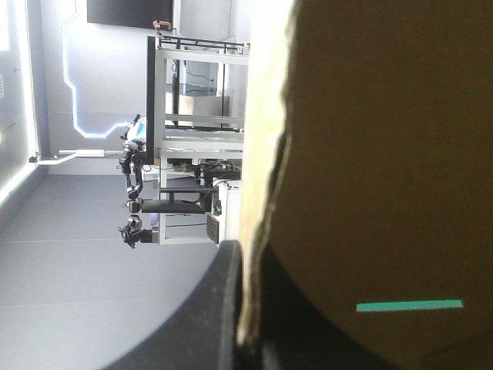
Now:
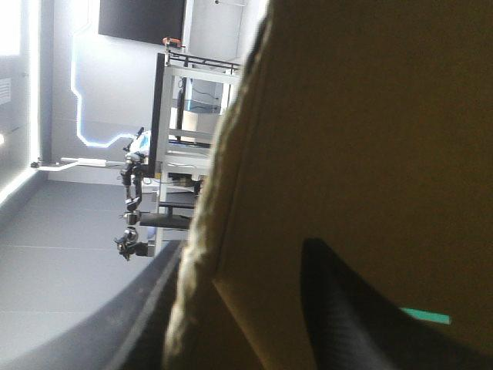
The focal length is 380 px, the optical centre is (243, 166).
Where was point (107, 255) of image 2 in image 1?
[111, 244]
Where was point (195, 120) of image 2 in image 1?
[191, 104]
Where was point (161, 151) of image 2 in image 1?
[158, 137]
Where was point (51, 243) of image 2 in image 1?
[56, 236]
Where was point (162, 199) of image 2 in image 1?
[162, 185]
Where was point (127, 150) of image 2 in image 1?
[124, 139]
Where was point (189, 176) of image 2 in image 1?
[189, 160]
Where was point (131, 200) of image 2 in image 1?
[132, 189]
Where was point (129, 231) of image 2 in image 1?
[133, 219]
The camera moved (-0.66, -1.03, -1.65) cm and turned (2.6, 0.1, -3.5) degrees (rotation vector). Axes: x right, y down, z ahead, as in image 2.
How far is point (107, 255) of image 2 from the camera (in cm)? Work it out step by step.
Match in image 1: (111, 244)
Lens distortion: small
Without the rotation = (111, 244) rotated by (-2.6, -0.1, 3.5) degrees = (104, 254)
Disparity in x = 104 - 107 = -3 px, too small to triangulate
Estimated depth ≈ 360.3 cm
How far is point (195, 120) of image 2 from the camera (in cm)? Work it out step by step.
Match in image 1: (191, 104)
Lens distortion: small
Without the rotation = (191, 104) rotated by (-2.6, -0.1, 3.5) degrees = (194, 119)
Disparity in x = 194 - 195 = -1 px, too small to triangulate
Estimated depth ≈ 475.4 cm
